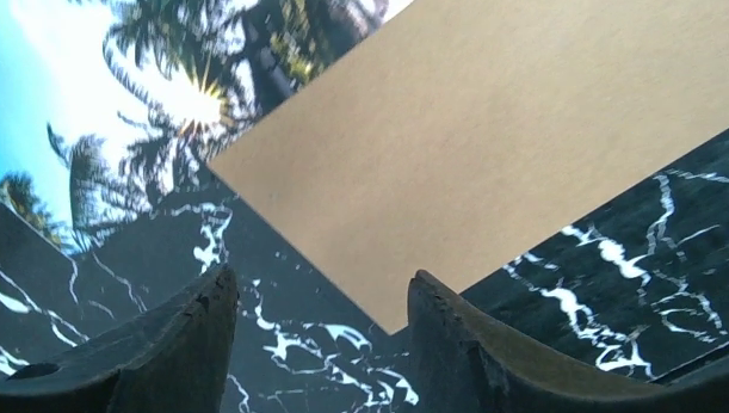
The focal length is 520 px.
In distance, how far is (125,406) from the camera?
67 millimetres

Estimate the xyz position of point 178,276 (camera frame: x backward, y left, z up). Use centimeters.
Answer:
(-26.7, 9.9, -3.7)

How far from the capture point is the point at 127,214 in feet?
0.806

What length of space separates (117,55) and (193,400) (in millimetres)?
163

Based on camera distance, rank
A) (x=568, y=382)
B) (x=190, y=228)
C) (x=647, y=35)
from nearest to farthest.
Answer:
1. (x=568, y=382)
2. (x=647, y=35)
3. (x=190, y=228)

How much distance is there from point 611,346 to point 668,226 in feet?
0.249

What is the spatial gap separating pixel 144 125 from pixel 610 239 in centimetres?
22.2

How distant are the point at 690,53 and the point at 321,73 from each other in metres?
0.143

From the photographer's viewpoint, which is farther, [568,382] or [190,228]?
[190,228]

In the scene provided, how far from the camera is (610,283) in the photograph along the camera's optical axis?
0.264 m

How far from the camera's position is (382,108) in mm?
218

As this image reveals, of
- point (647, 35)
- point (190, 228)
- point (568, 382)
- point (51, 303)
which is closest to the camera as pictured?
point (568, 382)

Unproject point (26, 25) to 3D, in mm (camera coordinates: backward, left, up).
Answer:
(-203, 140, 75)

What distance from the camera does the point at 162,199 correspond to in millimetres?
246

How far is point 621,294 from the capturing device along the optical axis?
0.874 ft

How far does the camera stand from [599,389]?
0.065m

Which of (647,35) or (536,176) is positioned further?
(536,176)

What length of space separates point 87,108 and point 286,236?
10.7 centimetres

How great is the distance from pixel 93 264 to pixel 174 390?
0.208 meters

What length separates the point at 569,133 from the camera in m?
0.223

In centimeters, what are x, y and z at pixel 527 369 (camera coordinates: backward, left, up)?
(-7.7, -2.4, -2.4)

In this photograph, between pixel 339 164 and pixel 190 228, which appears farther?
pixel 190 228

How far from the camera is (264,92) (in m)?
0.215
